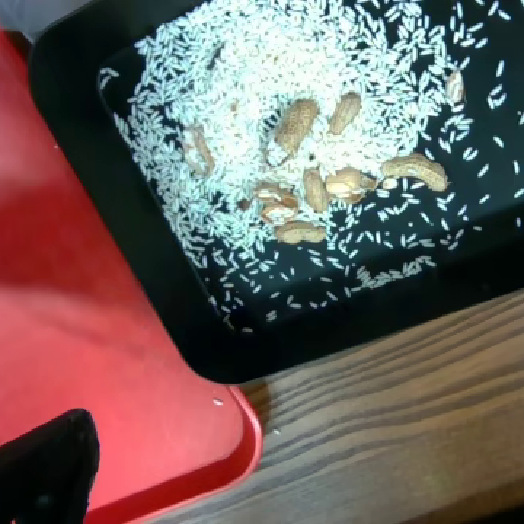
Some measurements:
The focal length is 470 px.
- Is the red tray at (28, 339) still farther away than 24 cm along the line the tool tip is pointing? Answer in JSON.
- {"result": false}
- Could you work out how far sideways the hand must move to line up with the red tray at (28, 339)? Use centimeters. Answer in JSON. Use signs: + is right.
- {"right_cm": -18.6}
